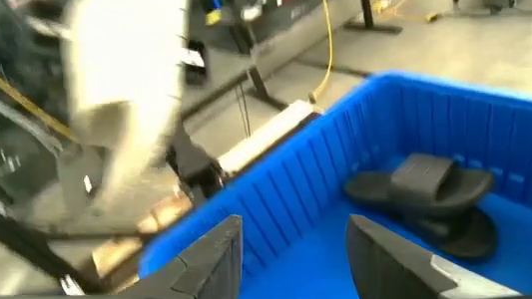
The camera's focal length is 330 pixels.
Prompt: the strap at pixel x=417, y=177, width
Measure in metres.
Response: I'd put it at 0.077 metres.

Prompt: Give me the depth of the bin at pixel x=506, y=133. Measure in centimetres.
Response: The depth is 49.8 centimetres.

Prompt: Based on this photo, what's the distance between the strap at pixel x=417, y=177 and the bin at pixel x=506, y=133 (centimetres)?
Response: ~14.8 centimetres

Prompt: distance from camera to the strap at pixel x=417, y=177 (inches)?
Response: About 20.5 inches from the camera.

